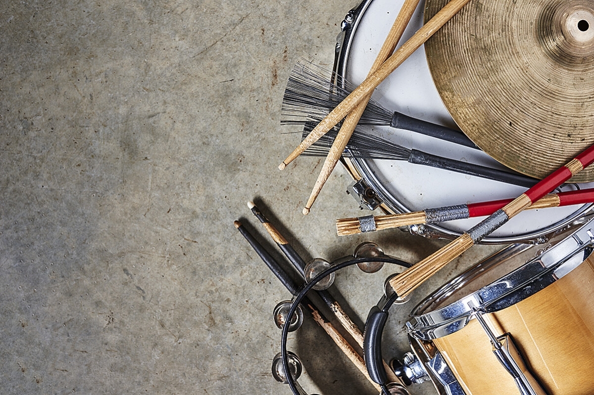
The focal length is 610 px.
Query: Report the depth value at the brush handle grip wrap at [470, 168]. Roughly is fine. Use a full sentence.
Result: Looking through the camera, the brush handle grip wrap at [470, 168] is about 65 cm away.
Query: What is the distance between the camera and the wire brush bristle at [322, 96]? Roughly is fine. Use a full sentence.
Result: The z-distance from the camera to the wire brush bristle at [322, 96] is 70 cm.
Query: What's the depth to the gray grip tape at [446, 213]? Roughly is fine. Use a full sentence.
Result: The camera depth at the gray grip tape at [446, 213] is 65 cm.
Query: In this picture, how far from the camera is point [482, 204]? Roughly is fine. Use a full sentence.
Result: The image puts point [482, 204] at a depth of 65 cm.
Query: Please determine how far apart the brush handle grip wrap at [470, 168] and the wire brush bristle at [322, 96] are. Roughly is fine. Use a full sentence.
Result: The Euclidean distance from the brush handle grip wrap at [470, 168] to the wire brush bristle at [322, 96] measures 18 cm.
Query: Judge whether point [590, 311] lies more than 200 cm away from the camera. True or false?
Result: false
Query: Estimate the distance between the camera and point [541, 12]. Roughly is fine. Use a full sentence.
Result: Point [541, 12] appears at a camera distance of 61 cm.
